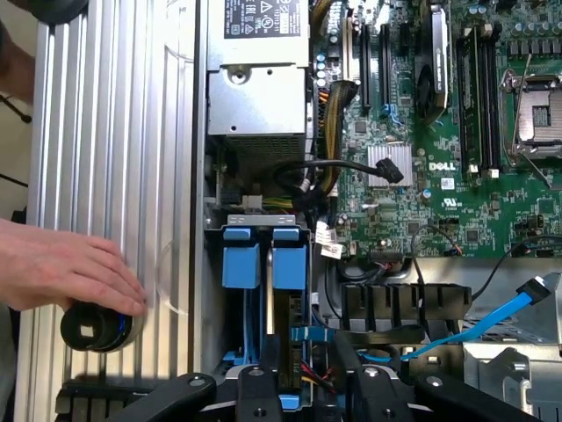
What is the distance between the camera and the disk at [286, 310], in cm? 22.5
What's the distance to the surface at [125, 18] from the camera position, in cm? 42.1
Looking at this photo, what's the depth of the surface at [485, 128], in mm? 345
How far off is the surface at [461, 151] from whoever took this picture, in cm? 35.4
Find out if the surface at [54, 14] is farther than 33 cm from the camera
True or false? True.
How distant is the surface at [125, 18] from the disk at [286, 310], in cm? 41.1
